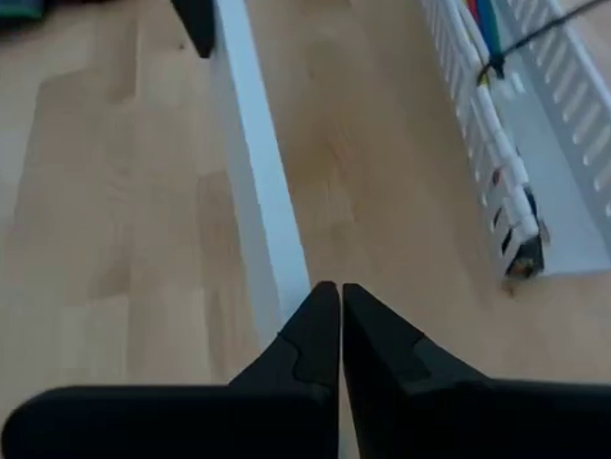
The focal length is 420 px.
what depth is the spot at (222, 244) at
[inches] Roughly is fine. 9 inches
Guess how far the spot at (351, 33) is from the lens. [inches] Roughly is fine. 12 inches
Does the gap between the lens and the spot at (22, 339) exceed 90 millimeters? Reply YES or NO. YES
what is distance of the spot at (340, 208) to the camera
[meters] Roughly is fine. 0.23 meters
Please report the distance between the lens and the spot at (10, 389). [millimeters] 209 millimeters
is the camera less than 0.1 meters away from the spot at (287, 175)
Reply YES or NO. NO
